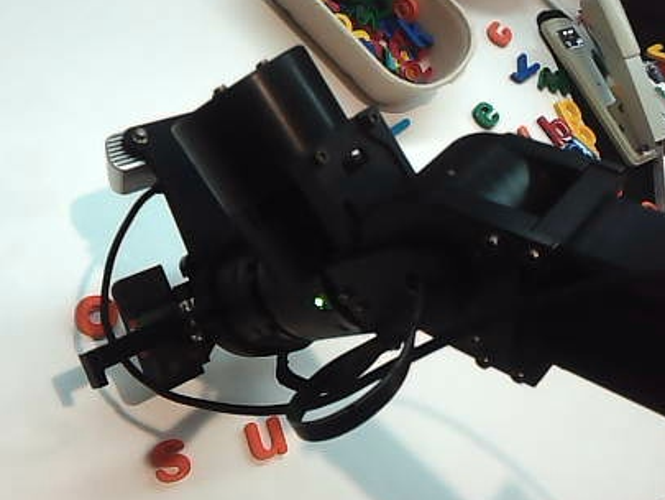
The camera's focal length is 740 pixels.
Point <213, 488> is 0.0 centimeters above the tabletop.
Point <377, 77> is 3.1 centimeters above the tabletop.
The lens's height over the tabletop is 43.9 centimeters.
